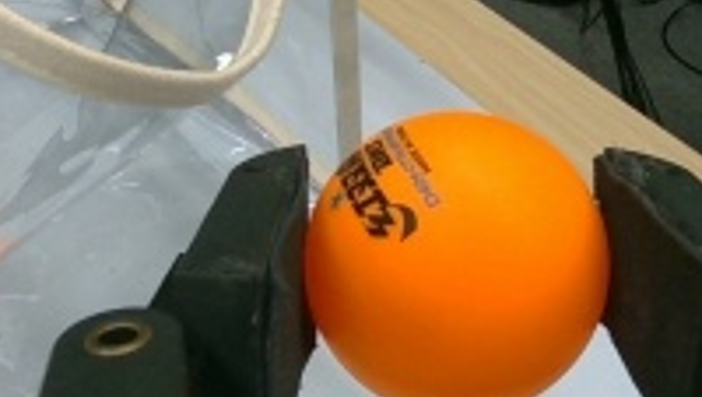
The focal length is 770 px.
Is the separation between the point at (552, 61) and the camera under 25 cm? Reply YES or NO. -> NO.
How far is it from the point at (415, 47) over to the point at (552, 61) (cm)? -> They're about 8.9 cm apart.
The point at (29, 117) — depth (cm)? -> It's 37.7 cm away.
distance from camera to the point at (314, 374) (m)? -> The depth is 0.298 m.
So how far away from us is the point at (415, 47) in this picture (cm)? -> That's 47.2 cm.
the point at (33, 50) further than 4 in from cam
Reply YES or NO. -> YES.
